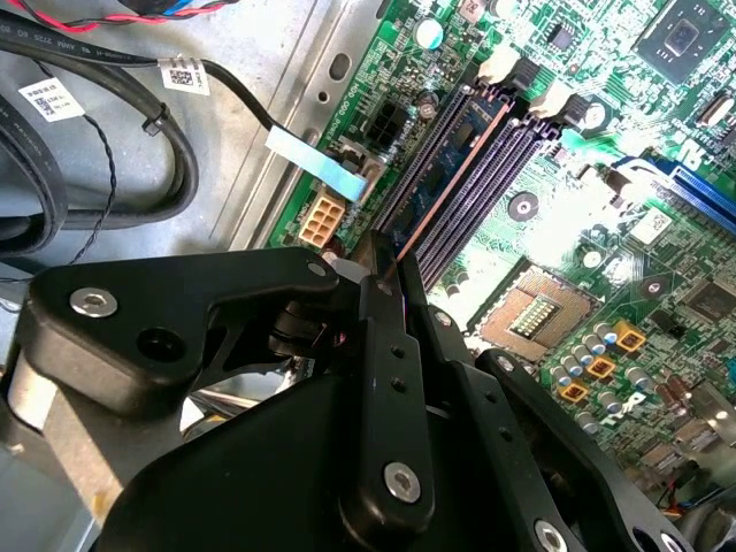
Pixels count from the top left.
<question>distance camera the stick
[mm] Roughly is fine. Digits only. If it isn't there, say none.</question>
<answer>165</answer>
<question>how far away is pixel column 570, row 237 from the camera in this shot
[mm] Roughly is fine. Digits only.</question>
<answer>184</answer>
